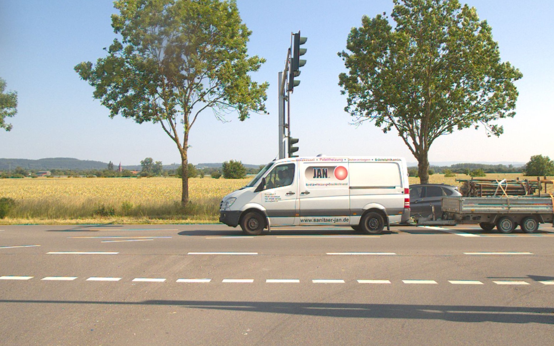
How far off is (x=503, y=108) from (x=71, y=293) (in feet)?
91.8

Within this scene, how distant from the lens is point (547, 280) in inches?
347

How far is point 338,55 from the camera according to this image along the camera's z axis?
109ft

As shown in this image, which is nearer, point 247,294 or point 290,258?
point 247,294

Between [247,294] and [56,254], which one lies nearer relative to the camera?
[247,294]

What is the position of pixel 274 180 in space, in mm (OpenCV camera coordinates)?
(-64, 219, 17159)

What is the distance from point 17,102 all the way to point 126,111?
694 centimetres

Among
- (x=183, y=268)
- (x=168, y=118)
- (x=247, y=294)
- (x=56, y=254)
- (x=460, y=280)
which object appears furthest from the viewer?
(x=168, y=118)

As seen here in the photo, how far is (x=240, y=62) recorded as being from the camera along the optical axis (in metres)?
32.7

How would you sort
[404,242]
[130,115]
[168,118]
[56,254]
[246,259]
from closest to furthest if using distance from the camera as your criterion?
1. [246,259]
2. [56,254]
3. [404,242]
4. [168,118]
5. [130,115]

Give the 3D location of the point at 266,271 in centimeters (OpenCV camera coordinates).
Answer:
(-18, 159, 970)

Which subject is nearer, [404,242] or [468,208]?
[404,242]

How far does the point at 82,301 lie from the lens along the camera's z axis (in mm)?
7196

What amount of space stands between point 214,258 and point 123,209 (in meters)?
22.3

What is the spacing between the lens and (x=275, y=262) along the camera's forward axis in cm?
1083

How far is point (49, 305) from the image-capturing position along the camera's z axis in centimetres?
693

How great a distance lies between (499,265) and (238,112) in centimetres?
2471

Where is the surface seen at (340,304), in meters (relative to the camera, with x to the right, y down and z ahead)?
(0.78, 1.55, 7.04)

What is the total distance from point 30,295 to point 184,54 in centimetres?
2933

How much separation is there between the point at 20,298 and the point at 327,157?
11.2 metres

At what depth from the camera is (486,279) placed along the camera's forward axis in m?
8.93

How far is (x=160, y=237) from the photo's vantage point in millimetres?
16343

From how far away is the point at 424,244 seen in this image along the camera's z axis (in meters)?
14.0
